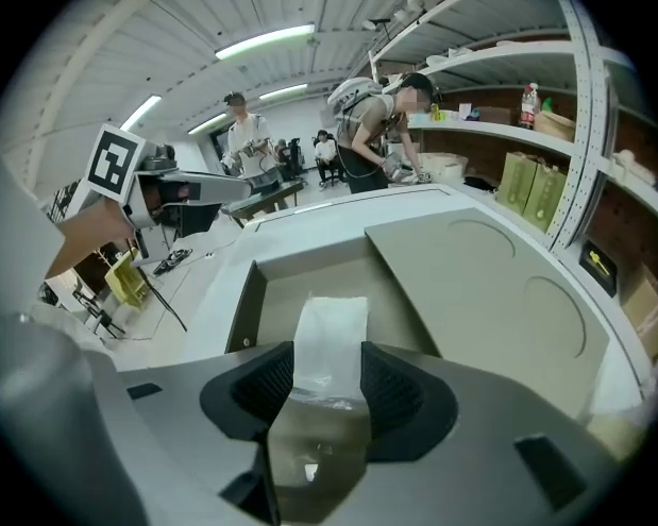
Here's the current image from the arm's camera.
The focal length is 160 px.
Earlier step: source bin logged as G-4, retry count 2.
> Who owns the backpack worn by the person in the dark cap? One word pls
Unknown
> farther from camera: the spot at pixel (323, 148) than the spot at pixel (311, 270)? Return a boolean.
True
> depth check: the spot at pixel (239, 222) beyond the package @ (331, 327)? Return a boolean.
True
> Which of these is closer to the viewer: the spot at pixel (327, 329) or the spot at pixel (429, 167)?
The spot at pixel (327, 329).
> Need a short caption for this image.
Gripper holding a white packet
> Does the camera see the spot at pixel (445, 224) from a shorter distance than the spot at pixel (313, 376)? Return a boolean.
False
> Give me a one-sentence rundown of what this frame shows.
A gripper's dark jaws hold a white packet over a pale surface with a rectangular recess, with people and storage shelves in the background of a workshop-like room.
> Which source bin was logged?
G-4
